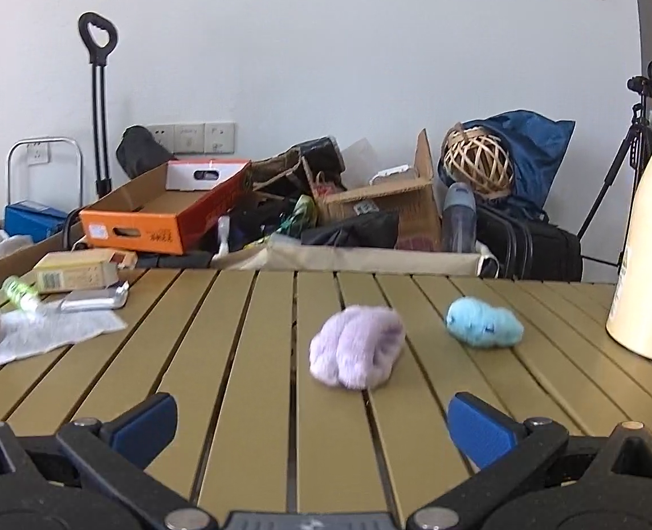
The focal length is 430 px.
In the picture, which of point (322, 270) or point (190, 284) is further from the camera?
point (322, 270)

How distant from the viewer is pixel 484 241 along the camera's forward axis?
799 millimetres

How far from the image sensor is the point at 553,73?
3.647ft

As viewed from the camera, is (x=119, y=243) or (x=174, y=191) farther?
(x=174, y=191)

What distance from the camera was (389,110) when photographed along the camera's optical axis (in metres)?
1.130

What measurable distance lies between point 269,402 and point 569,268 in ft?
2.725

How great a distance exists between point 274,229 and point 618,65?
1335 mm

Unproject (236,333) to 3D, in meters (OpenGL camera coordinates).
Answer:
(-0.095, -0.072, -0.445)

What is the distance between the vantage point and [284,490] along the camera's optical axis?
23.4cm

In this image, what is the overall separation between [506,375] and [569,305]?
0.266m

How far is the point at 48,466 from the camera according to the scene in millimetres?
75

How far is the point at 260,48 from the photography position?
106.1cm

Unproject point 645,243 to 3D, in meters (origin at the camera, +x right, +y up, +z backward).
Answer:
(0.377, 0.032, -0.399)

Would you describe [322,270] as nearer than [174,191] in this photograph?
Yes

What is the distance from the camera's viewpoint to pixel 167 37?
1028 mm

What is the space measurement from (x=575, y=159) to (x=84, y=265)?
4.480ft

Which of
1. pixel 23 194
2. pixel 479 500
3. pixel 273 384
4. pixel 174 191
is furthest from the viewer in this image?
pixel 23 194

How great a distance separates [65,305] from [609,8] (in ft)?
5.814

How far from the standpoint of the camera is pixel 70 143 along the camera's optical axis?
3.529 ft

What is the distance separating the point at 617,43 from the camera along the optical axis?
1092 millimetres

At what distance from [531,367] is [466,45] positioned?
1.041 m

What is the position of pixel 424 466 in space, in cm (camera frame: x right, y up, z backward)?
(6.7, -13.4, -25.7)

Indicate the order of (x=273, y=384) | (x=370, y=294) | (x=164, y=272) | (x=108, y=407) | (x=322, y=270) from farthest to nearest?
(x=322, y=270) > (x=164, y=272) > (x=370, y=294) > (x=273, y=384) > (x=108, y=407)
